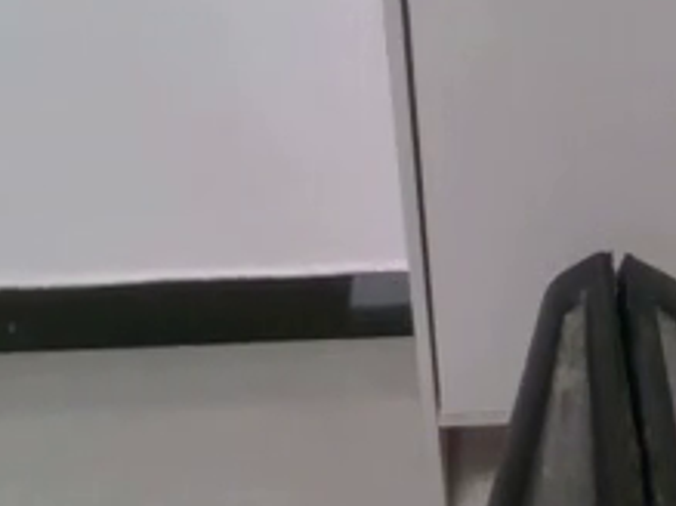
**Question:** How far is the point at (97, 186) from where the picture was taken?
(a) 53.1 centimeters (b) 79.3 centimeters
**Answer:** (b)

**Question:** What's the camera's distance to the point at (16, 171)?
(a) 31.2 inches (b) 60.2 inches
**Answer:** (a)

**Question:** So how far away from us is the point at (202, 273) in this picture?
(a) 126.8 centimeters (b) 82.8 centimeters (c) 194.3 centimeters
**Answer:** (b)

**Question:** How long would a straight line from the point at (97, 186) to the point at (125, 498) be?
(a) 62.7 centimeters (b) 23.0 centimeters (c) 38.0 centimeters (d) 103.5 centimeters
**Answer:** (b)

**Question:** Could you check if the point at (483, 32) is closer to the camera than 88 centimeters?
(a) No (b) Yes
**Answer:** (b)

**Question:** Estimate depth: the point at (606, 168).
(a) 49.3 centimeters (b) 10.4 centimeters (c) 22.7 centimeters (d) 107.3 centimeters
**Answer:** (a)

